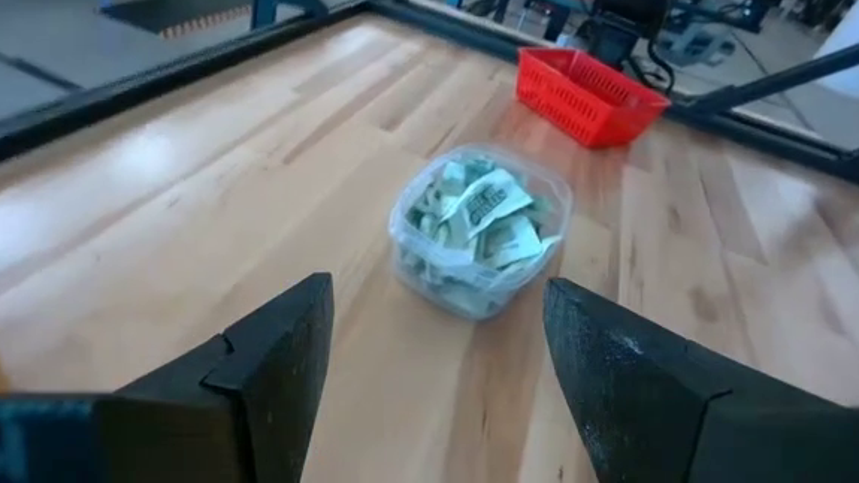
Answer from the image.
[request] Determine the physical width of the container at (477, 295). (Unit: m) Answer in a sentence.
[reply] The true width of the container at (477, 295) is 0.101m.
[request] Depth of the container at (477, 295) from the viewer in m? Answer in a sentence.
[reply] The container at (477, 295) sits 0.292m from the camera.
